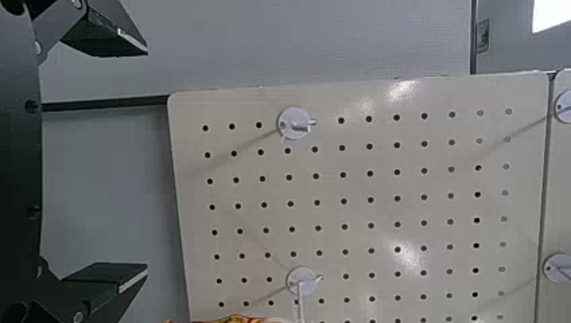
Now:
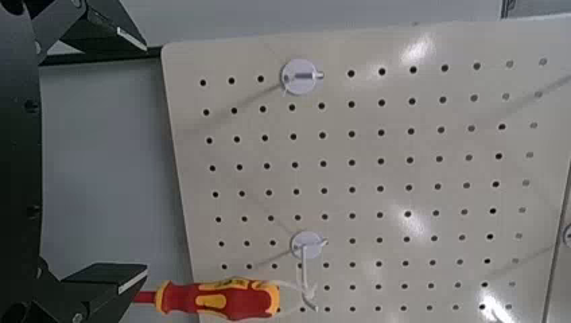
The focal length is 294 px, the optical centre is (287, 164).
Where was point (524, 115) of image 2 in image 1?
[497, 157]
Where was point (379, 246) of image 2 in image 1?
[371, 282]
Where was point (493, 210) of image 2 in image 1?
[476, 245]
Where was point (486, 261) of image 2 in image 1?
[474, 295]
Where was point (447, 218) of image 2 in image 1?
[434, 253]
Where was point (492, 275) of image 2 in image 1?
[480, 308]
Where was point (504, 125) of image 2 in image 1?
[480, 166]
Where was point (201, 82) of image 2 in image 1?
[203, 128]
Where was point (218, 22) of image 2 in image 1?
[220, 73]
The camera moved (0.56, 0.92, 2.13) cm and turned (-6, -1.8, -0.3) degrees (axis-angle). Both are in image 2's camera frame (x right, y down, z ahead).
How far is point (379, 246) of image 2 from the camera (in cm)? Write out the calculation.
Same point in image 1: (371, 282)
Lens distortion: small
Without the rotation = (371, 282) rotated by (6, 1.8, 0.3) degrees = (377, 249)
Shift in y = 249 - 246 = 3 px, too small to triangulate
Estimated depth ≈ 31.5 cm
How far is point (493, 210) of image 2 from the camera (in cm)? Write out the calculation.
Same point in image 1: (476, 245)
Lens distortion: small
Without the rotation = (476, 245) rotated by (6, 1.8, 0.3) degrees = (484, 215)
Shift in x = 484 - 493 = -9 px, too small to triangulate
Estimated depth ≈ 30.0 cm
